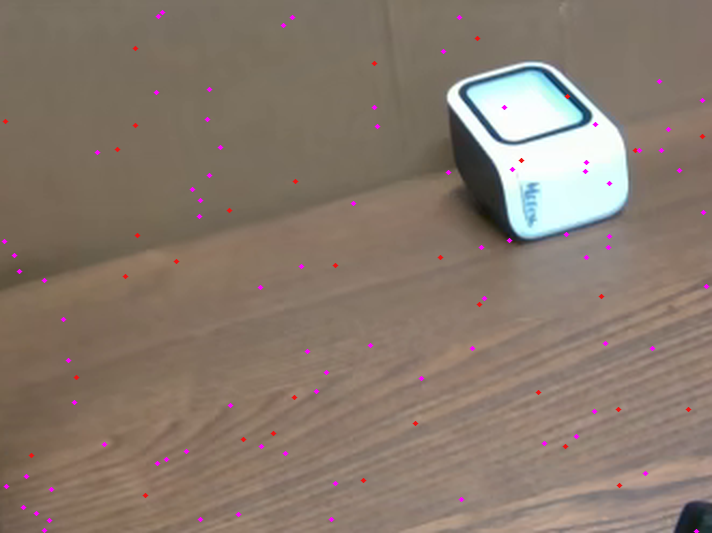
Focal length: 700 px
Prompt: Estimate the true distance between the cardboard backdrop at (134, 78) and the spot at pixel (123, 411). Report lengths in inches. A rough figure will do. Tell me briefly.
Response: About 12 in apart.

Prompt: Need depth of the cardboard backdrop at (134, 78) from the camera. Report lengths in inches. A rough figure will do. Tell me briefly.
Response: Its depth is about 22 in.

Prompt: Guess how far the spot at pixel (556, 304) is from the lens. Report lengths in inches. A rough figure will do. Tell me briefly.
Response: The spot at pixel (556, 304) sits about 17 in away.

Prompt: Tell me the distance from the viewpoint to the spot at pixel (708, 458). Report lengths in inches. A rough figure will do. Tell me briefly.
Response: The depth is 12 in.

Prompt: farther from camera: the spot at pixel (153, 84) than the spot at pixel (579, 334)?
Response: yes

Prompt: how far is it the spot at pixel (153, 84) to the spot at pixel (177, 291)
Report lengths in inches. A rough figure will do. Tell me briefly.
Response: They're about 7 in apart.

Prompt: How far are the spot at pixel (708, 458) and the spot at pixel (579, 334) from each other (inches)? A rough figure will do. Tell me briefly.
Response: The distance is about 4 in.

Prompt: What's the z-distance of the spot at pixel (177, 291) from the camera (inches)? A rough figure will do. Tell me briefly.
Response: 21 in or so.

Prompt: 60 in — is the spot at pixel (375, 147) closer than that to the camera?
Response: yes

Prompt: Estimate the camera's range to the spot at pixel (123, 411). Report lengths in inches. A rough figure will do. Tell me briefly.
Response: 16 in from the camera.

